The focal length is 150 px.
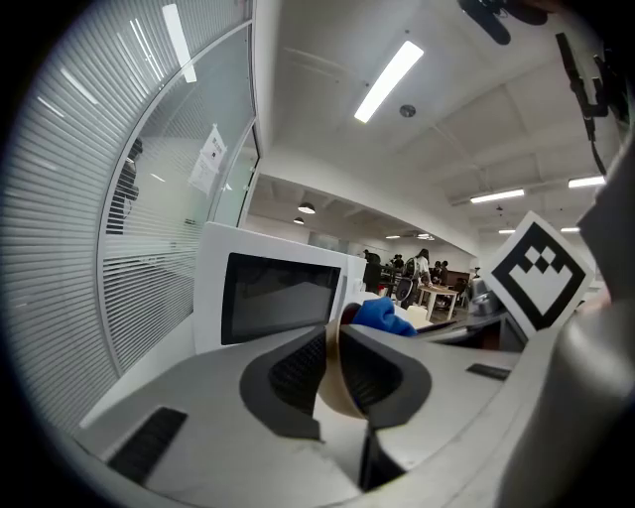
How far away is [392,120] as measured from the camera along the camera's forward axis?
193.6 centimetres

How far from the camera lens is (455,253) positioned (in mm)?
4340

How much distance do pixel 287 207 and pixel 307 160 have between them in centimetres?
198.8

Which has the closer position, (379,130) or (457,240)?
(379,130)

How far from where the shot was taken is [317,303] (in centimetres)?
34.9

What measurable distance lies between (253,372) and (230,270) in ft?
0.629

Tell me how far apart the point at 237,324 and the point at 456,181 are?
4.588 m

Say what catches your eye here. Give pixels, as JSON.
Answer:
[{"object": "tan bowl", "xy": [335, 387]}]

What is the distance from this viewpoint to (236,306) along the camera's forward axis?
21.4 cm

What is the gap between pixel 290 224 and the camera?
433.7 centimetres

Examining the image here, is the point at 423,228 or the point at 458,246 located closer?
the point at 423,228

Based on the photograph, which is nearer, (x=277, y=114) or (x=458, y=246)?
(x=277, y=114)

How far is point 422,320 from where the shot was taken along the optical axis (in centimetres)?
53.5

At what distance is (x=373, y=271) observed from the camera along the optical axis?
87.94 inches

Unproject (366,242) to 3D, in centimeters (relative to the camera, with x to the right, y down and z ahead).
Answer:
(126.7, -22.2, 463.0)

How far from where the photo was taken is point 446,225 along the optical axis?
362.8cm

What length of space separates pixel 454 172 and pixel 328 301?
410.3 centimetres

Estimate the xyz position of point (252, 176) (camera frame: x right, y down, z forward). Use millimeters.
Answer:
(-1154, -1151, 2064)
